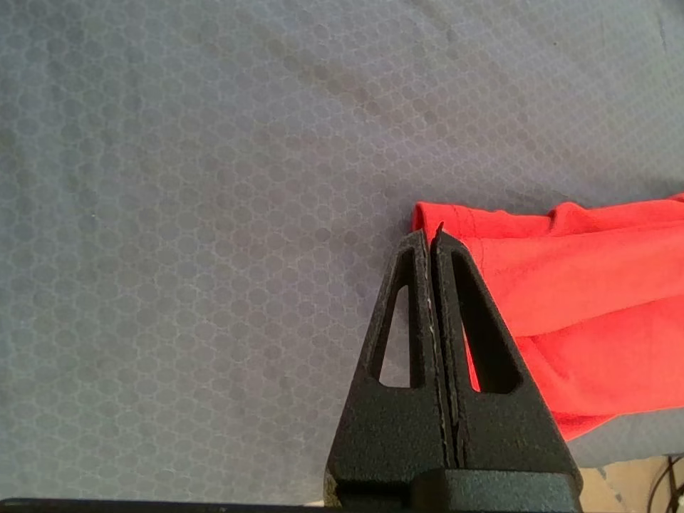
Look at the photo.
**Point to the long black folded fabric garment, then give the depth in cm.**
I can't find the long black folded fabric garment in this picture.

**depth from camera for the spot at pixel <16, 303>
(Unit: cm)**
The camera is 17.2 cm from the spot at pixel <16, 303>.

**So how far is the spot at pixel <646, 162> from the spot at pixel <110, 375>? (Unit: cm)**
Around 31.6 cm.

